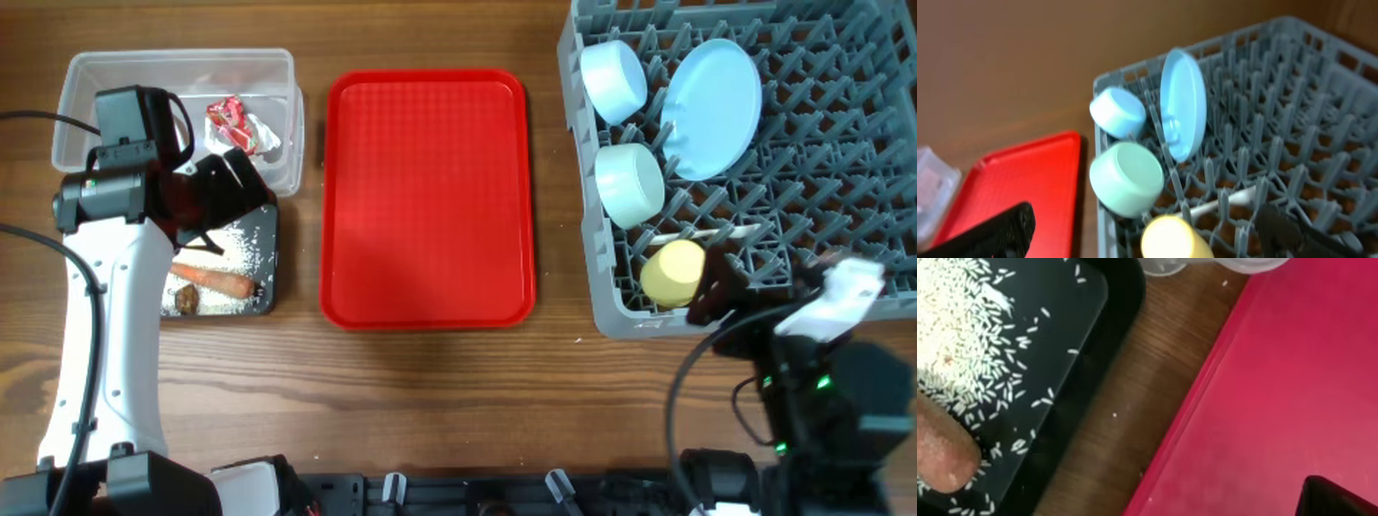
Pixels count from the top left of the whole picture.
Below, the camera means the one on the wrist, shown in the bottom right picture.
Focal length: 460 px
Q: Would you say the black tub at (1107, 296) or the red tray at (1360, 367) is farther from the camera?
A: the red tray
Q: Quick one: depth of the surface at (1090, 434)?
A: 27.6 cm
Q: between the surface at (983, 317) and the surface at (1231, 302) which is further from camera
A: the surface at (1231, 302)
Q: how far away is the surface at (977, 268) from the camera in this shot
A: 23.6 cm
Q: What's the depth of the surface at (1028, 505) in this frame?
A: 24.6 cm
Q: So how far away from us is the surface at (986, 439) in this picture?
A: 25.4 cm
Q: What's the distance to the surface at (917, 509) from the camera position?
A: 24.5 cm
